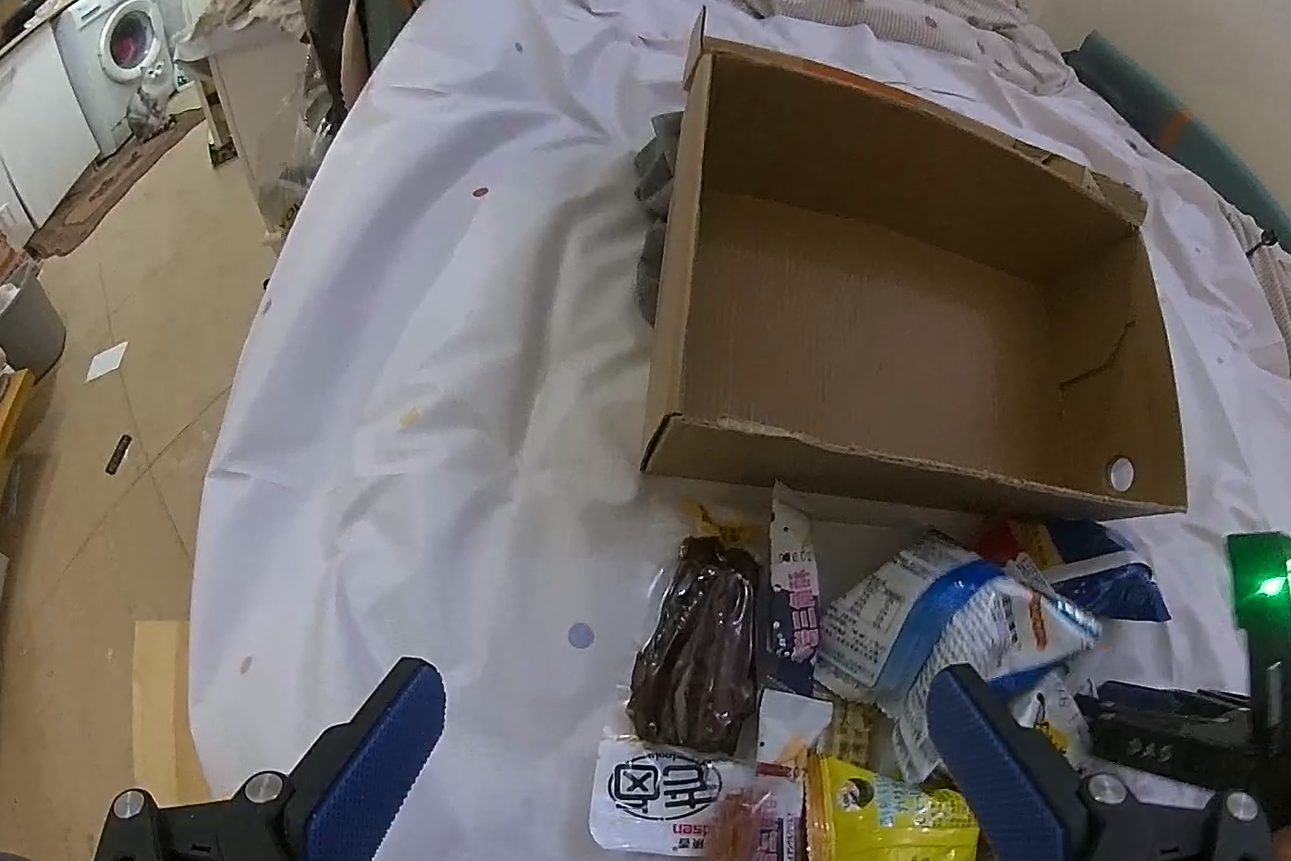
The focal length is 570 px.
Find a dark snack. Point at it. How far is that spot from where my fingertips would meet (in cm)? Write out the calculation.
Where the fingertips would meet: pixel (683, 651), depth ≈ 13.1 cm
Dark snack: pixel (693, 683), depth ≈ 21.9 cm
Forward = object depth - fingertip depth = 21.9 - 13.1 = 8.8 cm
Right of the fingertips ≈ 0.4 cm
Down from the fingertips ≈ 3.7 cm
Straight-line distance = √(forward² + right² + down²) = √(8.8² + 0.4² + 3.7²) = 9.6 cm
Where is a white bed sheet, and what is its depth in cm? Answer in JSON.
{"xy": [426, 483], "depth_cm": 23.9}
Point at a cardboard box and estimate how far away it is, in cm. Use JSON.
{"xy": [903, 303], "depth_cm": 30.9}
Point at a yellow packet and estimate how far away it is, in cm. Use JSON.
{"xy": [893, 846], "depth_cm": 16.0}
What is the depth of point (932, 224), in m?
0.30
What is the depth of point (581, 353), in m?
0.29
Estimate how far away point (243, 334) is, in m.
0.82
